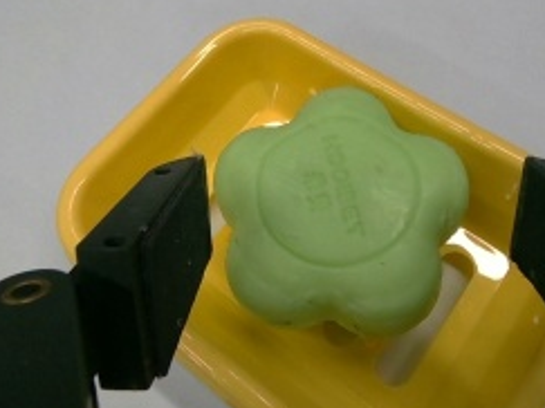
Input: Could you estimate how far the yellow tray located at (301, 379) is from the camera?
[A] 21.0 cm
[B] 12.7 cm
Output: B
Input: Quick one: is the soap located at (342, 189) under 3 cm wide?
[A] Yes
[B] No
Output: B
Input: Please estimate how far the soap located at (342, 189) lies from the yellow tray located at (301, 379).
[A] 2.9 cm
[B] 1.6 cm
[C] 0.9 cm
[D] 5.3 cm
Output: D
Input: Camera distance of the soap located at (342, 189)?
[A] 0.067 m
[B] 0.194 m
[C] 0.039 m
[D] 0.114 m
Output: D
